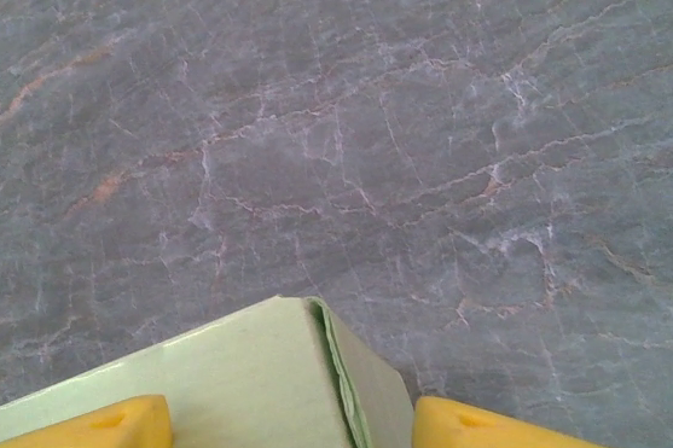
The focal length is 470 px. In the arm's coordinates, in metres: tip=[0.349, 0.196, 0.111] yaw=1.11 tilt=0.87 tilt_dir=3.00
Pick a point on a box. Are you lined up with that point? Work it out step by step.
Box: pixel (250, 428)
Where the gripper would land, going straight down: (293, 420)
Gap right in the image ≈ -0.006 m
Gap up in the image ≈ -0.001 m
Image right, in the arm's axes = (cos(yaw), sin(yaw)) = (cos(1.11), sin(1.11)) = (0.445, 0.896)
Image up, in the arm's axes = (-sin(yaw), cos(yaw)) = (-0.896, 0.445)
Move = gap right · image right + gap up · image up = -0.006 · (0.445, 0.896) + (-0.001) · (-0.896, 0.445) = (-0.002, -0.006) m
Target = tip + move = (0.349, 0.196) + (-0.002, -0.006) = (0.347, 0.190) m
Length of the move = √((-0.002)² + (-0.006)²) = 0.006 m
Lined up (within 0.02 m)? 0.006 < 0.02, so yes
